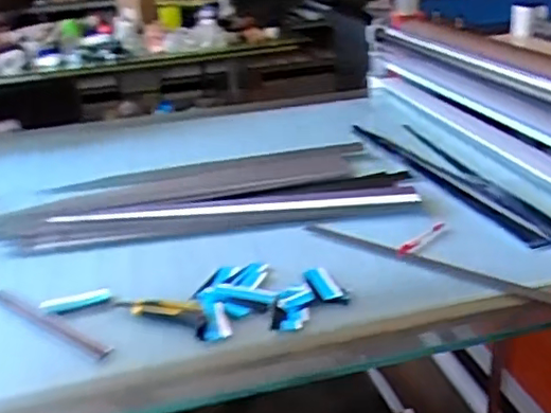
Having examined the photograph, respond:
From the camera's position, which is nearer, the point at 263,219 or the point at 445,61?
the point at 263,219

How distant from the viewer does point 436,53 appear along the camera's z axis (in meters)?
2.072

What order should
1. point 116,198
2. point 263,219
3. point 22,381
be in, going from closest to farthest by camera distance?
point 22,381 < point 263,219 < point 116,198

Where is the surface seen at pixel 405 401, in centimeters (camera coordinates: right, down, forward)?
(34.9, 52.5, 170.3)

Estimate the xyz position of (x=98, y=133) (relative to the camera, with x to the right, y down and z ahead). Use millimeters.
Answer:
(-569, -233, 2066)

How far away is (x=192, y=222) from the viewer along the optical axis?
1.286m

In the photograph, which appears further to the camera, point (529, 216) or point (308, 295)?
point (529, 216)

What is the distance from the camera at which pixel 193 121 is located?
2.129 meters

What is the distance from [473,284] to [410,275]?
3.93 inches

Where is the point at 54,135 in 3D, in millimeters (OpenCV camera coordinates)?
(-701, -227, 2049)

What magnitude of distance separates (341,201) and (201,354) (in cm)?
52.0

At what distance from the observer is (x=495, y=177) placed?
1425 millimetres

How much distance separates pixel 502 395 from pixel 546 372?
11.5cm

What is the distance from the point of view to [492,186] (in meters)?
1.374

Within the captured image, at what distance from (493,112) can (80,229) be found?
1091 millimetres

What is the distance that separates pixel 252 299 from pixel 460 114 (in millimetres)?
1110

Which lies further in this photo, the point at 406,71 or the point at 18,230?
the point at 406,71

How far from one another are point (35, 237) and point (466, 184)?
35.95 inches

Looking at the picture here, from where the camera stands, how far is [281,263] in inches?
42.92

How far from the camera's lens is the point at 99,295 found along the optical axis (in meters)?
1.056

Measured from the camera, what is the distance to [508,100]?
1616 millimetres

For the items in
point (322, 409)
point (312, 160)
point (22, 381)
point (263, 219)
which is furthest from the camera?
point (322, 409)

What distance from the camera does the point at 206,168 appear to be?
1.525 metres
